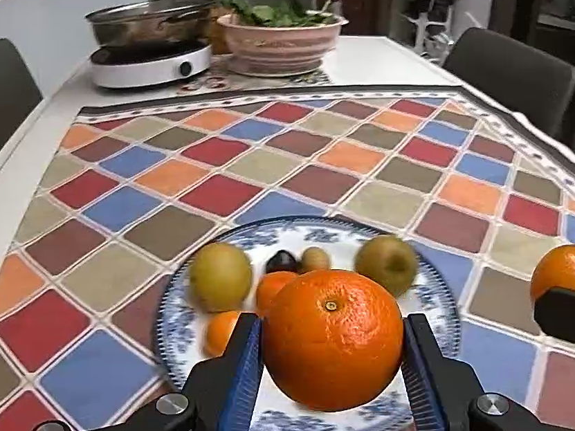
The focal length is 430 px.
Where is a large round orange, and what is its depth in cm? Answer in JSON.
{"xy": [334, 326], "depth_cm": 9.9}
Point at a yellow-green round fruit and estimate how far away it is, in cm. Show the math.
Position in the image: (218, 270)
Opposite edges: (189, 277), (252, 277)
Span in the image = 252 - 189 = 63 px
Actual span: about 4.3 cm
Depth = focal length * actual span / span in the image = 430 * 4.3 / 63 = 29.3 cm
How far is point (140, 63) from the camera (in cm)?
64.8
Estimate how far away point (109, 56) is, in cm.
68.6
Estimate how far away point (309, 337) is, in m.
0.098
